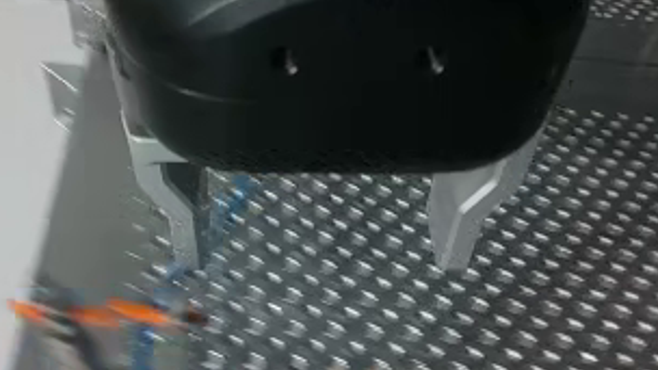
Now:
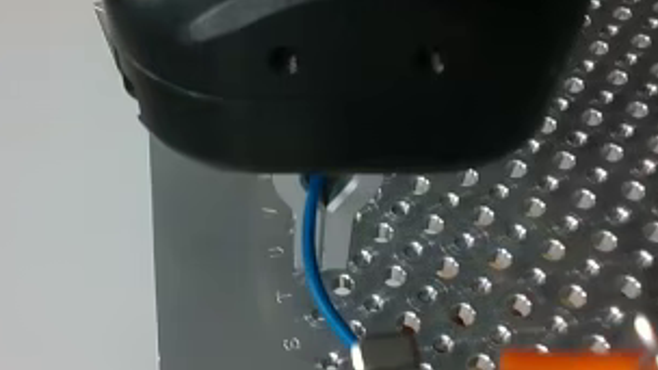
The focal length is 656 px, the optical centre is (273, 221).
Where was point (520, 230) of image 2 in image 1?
[312, 309]
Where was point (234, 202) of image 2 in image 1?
[109, 243]
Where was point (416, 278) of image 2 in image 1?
[226, 328]
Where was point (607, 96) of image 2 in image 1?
[408, 228]
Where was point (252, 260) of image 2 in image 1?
[107, 289]
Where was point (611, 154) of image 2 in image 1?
[395, 270]
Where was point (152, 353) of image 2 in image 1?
[9, 344]
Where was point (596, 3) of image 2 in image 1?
hidden
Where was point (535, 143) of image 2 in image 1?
[344, 250]
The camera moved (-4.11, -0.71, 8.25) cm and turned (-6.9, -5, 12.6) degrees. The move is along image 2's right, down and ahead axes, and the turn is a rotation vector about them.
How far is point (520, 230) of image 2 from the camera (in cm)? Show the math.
In image 1: (312, 309)
Lens distortion: small
Corrected for the turn = (312, 309) rotated by (6.9, 5, -12.6) degrees = (379, 214)
Shift in x = 379 - 520 = -141 px
Pixels from centre = 379 - 273 = 106 px
Depth = (focal length * move right - pixels from centre * move ahead) / shift = (656 * (-4.11) - 106 * 8.25) / (-141) = (-2696.16 - 874.5) / (-141) = -3570.66 / (-141) = 25.3 cm
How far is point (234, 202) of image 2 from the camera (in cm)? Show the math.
In image 1: (109, 243)
Lens distortion: small
Corrected for the turn = (109, 243) rotated by (6.9, 5, -12.6) degrees = (168, 193)
Shift in x = 168 - 234 = -66 px
Pixels from centre = 168 - 273 = -105 px
Depth = (focal length * move right - pixels from centre * move ahead) / shift = (656 * (-4.11) - (-105) * 8.25) / (-66) = (-2696.16 - (-866.25)) / (-66) = -1829.91 / (-66) = 27.7 cm
